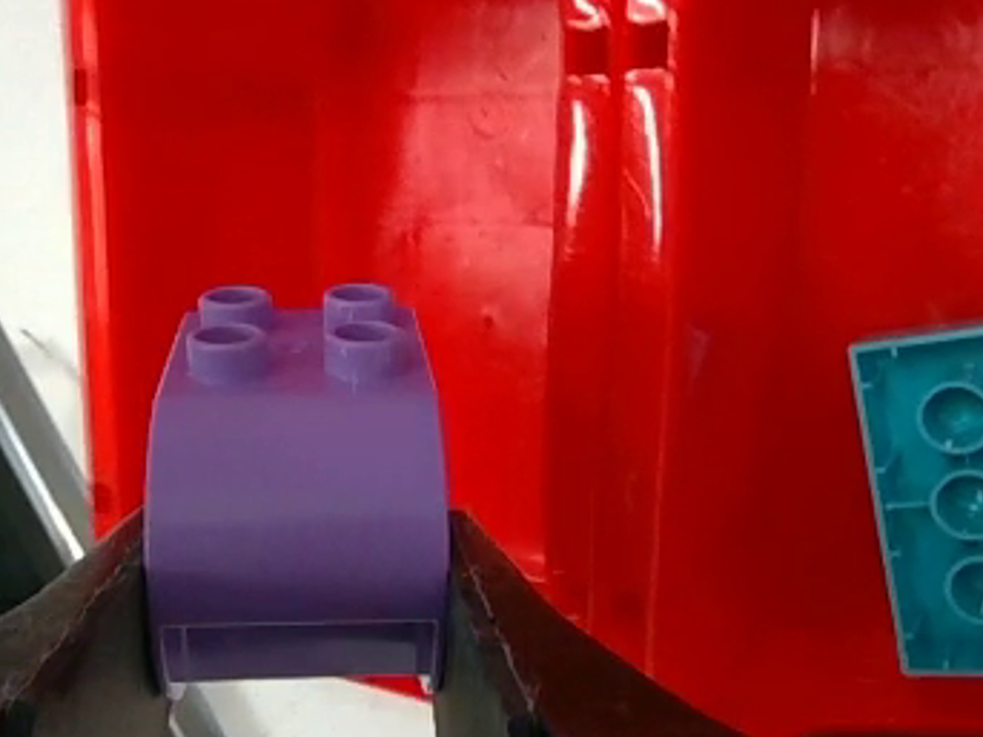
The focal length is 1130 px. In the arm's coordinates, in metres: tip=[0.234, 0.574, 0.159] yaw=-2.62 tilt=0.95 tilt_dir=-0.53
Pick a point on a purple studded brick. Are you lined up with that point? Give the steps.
Purple studded brick: at (299, 468)
Spot straight below the gripper: (650, 435)
Offset right in the picture ≈ 0.014 m (measured parallel to the ground, though from here the point appears left of the landing spot)
Offset up in the picture ≈ 0.012 m (measured parallel to the ground, though from here the point appears below the landing spot)
Picture right, in the arm's axes = (cos(yaw), sin(yaw)) = (cos(-2.62), sin(-2.62)) = (-0.867, -0.498)
Picture up, in the arm's axes = (-sin(yaw), cos(yaw)) = (0.498, -0.867)
Move = offset right × picture right + offset up × picture up = 0.014 × (-0.867, -0.498) + 0.012 × (0.498, -0.867) = (-0.006, -0.017) m
Target = tip + move = (0.234, 0.574) + (-0.006, -0.017) = (0.228, 0.557) m
Length of the move = √((-0.006)² + (-0.017)²) = 0.018 m
Lined up (within 0.02 m)? 0.018 < 0.02, so yes
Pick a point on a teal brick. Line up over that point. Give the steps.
Teal brick: at (975, 500)
Spot straight below the gripper: (650, 435)
Offset right in the picture ≈ 0.067 m
Offset up in the picture ≈ -0.006 m
Picture right, in the arm's axes = (cos(yaw), sin(yaw)) = (cos(-2.62), sin(-2.62)) = (-0.867, -0.498)
Picture up, in the arm's axes = (-sin(yaw), cos(yaw)) = (0.498, -0.867)
Move = offset right × picture right + offset up × picture up = 0.067 × (-0.867, -0.498) + (-0.006) × (0.498, -0.867) = (-0.061, -0.028) m
Target = tip + move = (0.234, 0.574) + (-0.061, -0.028) = (0.173, 0.546) m
Length of the move = √((-0.061)² + (-0.028)²) = 0.067 m
Already lined up (within 0.02 m)? 0.067 ≥ 0.02, so no
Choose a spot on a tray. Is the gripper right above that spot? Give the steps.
Tray: at (353, 55)
Spot straight below the gripper: (650, 435)
Offset right in the picture ≈ -0.073 m
Offset up in the picture ≈ 0.090 m
Picture right, in the arm's axes = (cos(yaw), sin(yaw)) = (cos(-2.62), sin(-2.62)) = (-0.867, -0.498)
Picture up, in the arm's axes = (-sin(yaw), cos(yaw)) = (0.498, -0.867)
Move = offset right × picture right + offset up × picture up = -0.073 × (-0.867, -0.498) + 0.090 × (0.498, -0.867) = (0.108, -0.042) m
Target = tip + move = (0.234, 0.574) + (0.108, -0.042) = (0.342, 0.532) m
Length of the move = √(0.108² + (-0.042)²) = 0.116 m
Lined up (within 0.02 m)? 0.116 ≥ 0.02, so no
